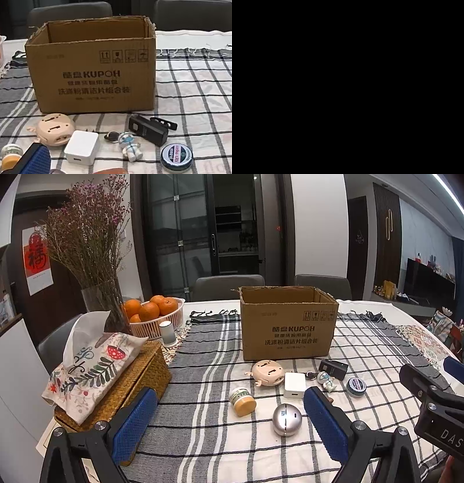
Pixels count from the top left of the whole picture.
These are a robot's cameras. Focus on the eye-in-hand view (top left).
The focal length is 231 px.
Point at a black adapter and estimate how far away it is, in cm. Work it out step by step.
Position in the image: (149, 128)
Edges: (146, 140), (155, 116)
Size in pixels = sqrt((155 - 146)^2 + (140 - 116)^2) = 26 px
Actual size ≈ 4.4 cm
Distance = focal length * actual size / size in pixels = 231 * 4.4 / 26 = 39.1 cm
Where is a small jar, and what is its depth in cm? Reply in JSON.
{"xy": [11, 155], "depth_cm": 29.2}
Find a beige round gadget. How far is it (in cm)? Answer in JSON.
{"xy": [52, 127], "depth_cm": 35.8}
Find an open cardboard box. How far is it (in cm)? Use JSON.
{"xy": [95, 67], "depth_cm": 38.7}
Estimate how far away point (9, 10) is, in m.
1.688
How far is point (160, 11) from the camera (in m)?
0.912
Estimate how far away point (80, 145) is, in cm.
34.2
